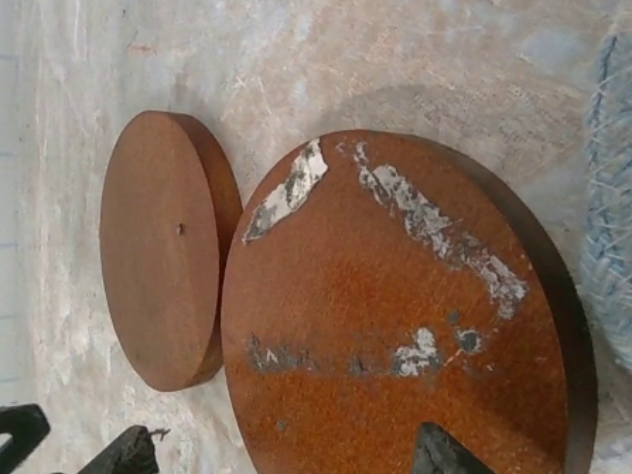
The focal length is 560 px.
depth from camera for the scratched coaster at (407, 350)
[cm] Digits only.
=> 11.7
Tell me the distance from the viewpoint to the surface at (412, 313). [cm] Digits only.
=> 11.6
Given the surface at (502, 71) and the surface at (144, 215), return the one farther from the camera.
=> surface at (144, 215)
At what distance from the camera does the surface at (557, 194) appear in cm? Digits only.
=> 10.5
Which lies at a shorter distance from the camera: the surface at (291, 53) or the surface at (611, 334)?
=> surface at (611, 334)
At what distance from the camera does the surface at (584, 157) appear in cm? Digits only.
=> 10.1
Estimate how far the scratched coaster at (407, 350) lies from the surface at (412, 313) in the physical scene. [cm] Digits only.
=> 0.8
